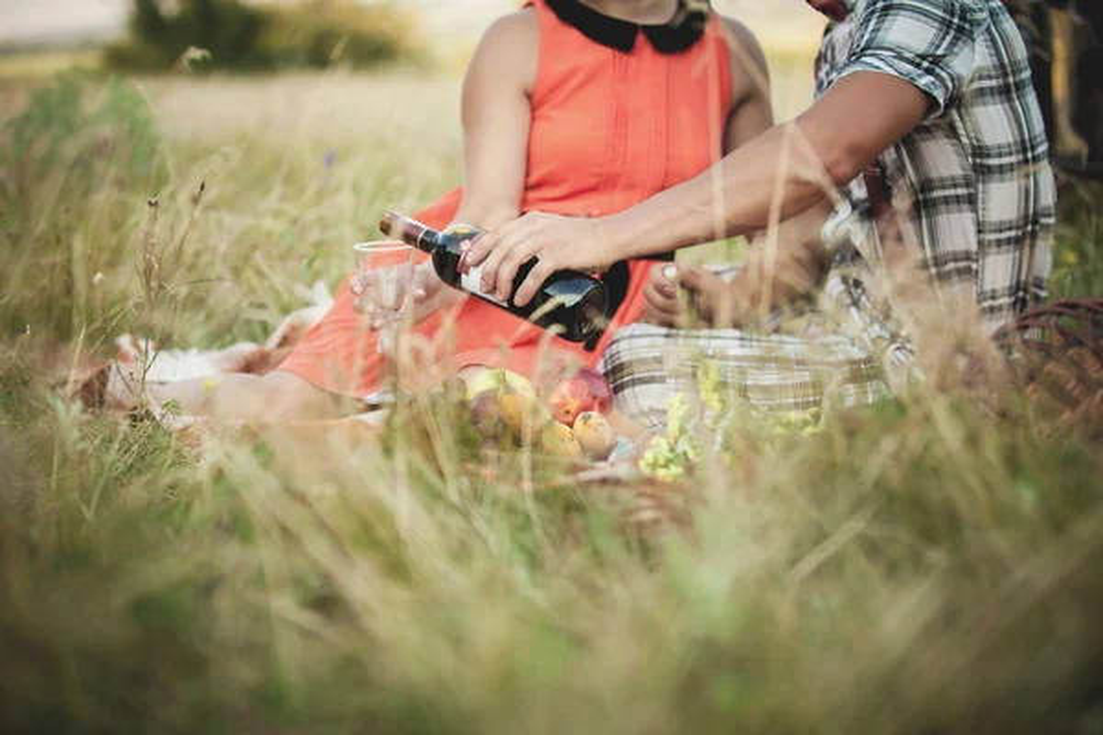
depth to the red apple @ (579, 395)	68 in.
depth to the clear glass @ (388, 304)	67 in.
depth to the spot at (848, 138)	60 in.
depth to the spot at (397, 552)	51 in.
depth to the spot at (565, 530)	55 in.
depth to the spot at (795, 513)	51 in.
